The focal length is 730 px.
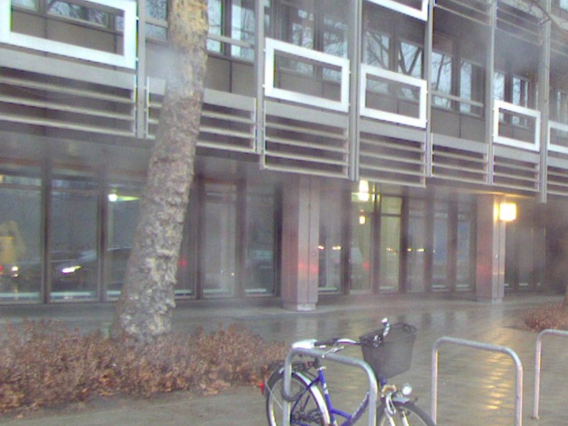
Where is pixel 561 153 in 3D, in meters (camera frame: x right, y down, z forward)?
(8.94, -1.85, 23.01)

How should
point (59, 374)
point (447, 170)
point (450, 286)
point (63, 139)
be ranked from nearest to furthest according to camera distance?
1. point (59, 374)
2. point (63, 139)
3. point (447, 170)
4. point (450, 286)

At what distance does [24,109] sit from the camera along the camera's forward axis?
12.9 m

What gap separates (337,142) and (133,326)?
9.48 m

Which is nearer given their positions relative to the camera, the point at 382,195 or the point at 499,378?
the point at 499,378

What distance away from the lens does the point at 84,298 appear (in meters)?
16.7

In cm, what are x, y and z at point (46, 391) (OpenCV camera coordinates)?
(-207, 152, 660)

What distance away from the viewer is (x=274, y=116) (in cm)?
1604

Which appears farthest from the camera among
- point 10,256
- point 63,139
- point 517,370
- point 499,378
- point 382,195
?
point 10,256

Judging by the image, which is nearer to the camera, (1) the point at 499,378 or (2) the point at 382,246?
(1) the point at 499,378

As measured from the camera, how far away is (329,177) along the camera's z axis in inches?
758

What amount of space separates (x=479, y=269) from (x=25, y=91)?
14.0 m

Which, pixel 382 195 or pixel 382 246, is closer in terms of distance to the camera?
pixel 382 195

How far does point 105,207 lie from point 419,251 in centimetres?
1128

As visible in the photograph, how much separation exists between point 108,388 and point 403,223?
16.7 m

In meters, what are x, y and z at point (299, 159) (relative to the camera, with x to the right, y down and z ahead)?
(0.37, -1.15, 16.46)

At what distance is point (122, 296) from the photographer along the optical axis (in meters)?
8.73

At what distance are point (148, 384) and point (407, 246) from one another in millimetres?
16767

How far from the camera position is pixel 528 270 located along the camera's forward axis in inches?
1149

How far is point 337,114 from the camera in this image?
15795 millimetres

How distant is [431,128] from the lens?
19.2 m

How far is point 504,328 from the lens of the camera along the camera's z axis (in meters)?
14.0

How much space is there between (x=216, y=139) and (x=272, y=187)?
299 inches
